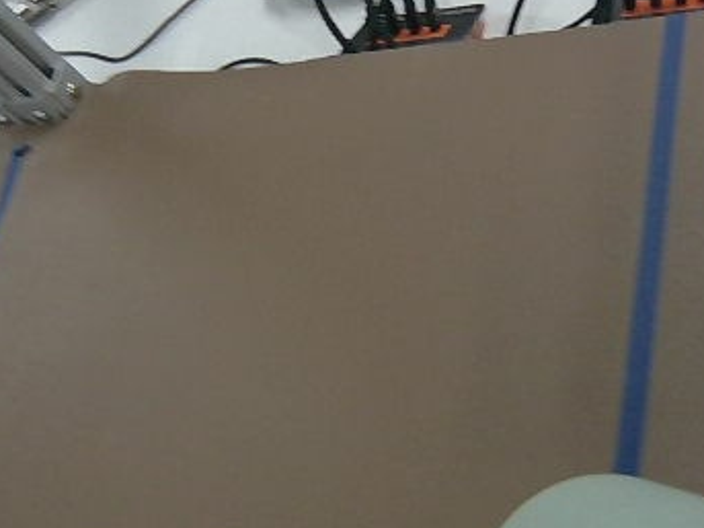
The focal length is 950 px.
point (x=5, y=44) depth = 22.6 in.
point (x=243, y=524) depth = 15.8 in.
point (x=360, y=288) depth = 17.1 in.
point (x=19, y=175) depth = 22.2 in.
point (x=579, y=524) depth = 8.0 in.
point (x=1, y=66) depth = 22.8 in.
